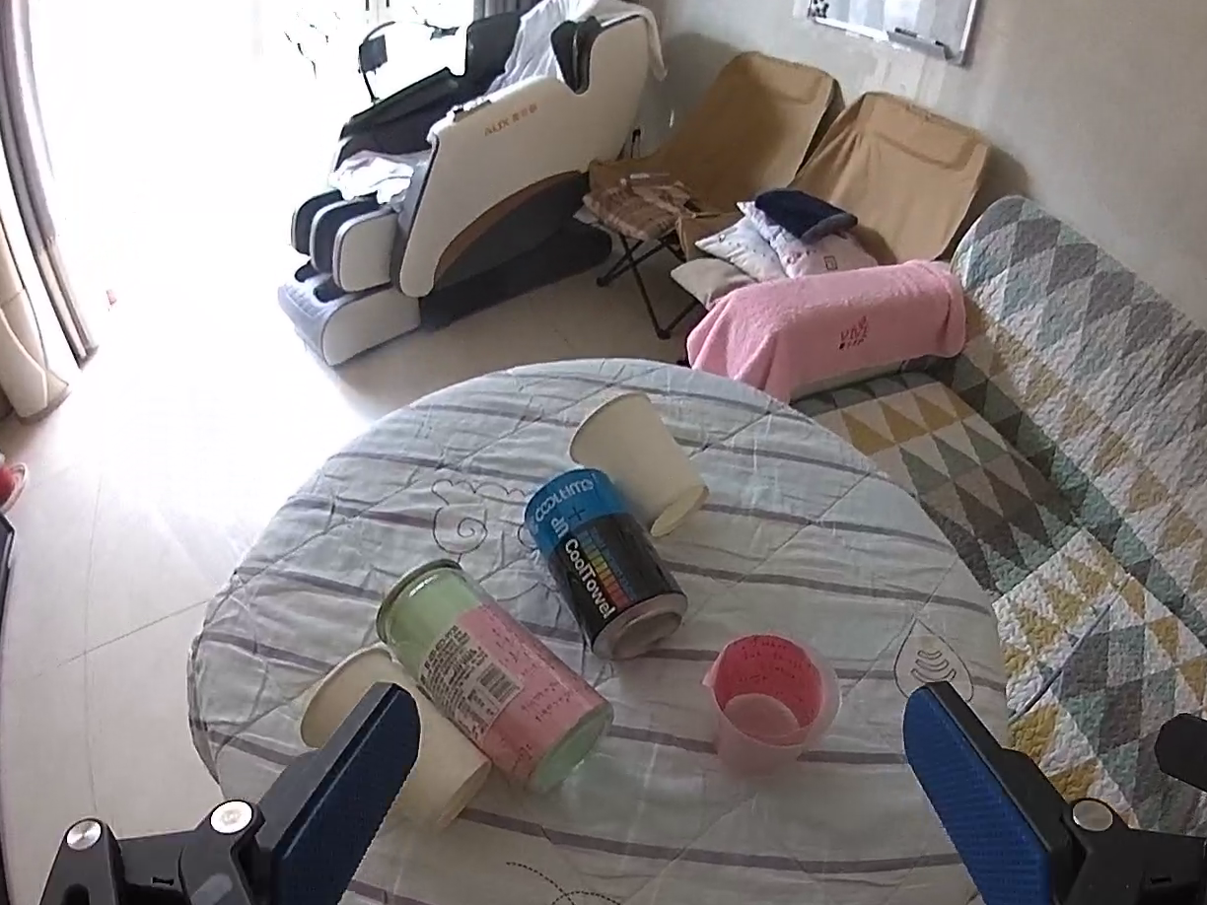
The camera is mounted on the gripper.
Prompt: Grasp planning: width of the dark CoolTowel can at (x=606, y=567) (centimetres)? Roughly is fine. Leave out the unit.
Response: 6

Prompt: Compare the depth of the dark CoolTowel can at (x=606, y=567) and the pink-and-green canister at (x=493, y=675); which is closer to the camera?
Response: pink-and-green canister

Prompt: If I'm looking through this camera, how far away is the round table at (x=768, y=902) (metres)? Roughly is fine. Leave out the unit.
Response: 0.28

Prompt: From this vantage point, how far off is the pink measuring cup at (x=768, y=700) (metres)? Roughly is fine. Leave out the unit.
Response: 0.37

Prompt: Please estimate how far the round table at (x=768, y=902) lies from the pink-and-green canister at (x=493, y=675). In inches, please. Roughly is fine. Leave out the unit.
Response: 8

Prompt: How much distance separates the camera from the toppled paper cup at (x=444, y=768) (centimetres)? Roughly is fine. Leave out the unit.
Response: 27

